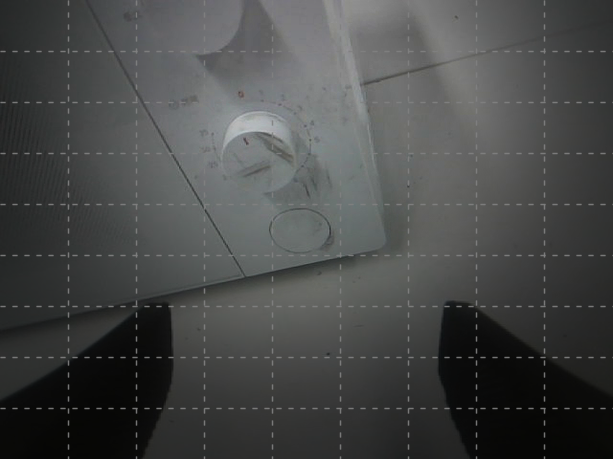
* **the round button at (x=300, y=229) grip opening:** 4 cm.
